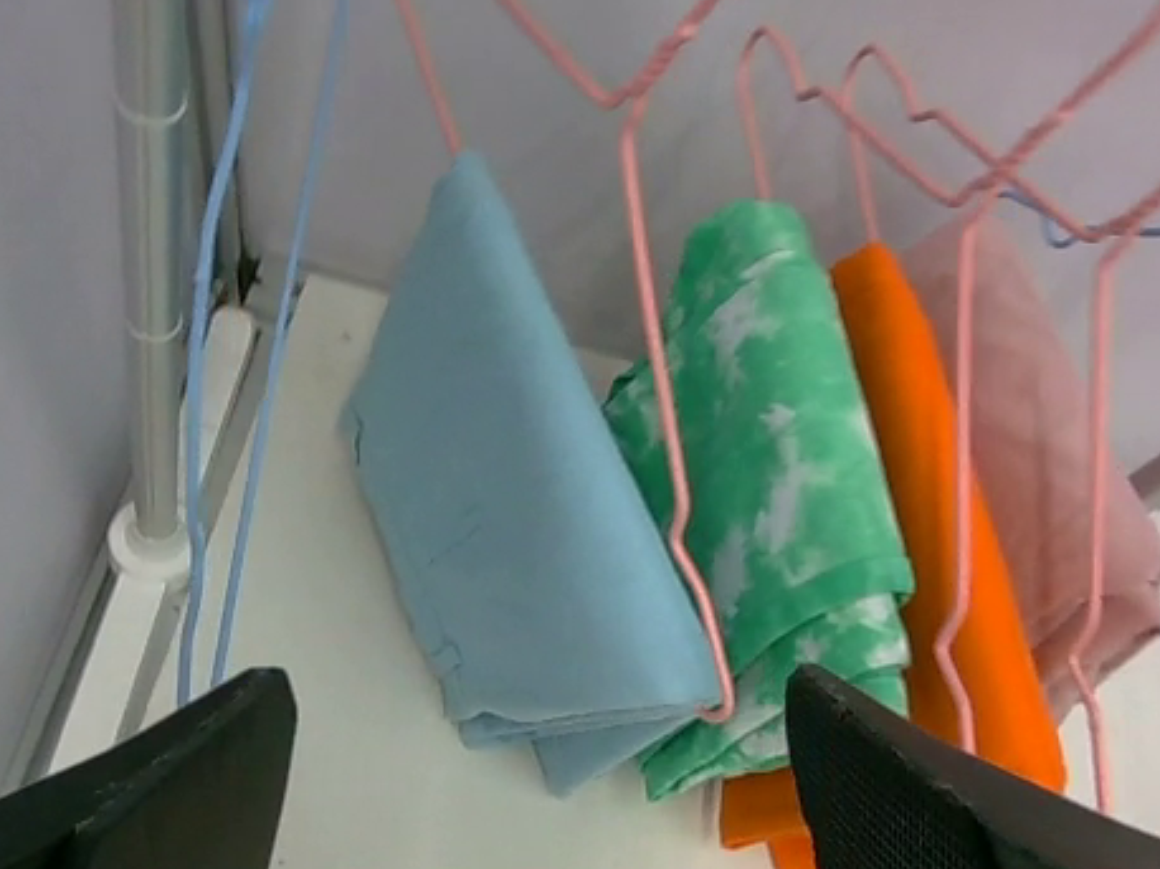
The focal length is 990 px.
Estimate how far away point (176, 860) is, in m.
0.10
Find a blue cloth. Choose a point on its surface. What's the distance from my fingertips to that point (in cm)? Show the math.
Where the fingertips would meet: at (530, 691), depth: about 14.9 cm
Blue cloth: at (548, 606), depth: about 43.2 cm
Forward = object depth - fingertip depth = 43.2 - 14.9 = 28.3 cm
Right of the fingertips: about 0.9 cm
Down from the fingertips: about -0.1 cm
Straight-line distance = sqrt(forward^2 + right^2 + down^2) = sqrt(28.3^2 + 0.9^2 + (-0.1)^2) = 28.3 cm
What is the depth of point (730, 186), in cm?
62.7
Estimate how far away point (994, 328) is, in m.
0.50
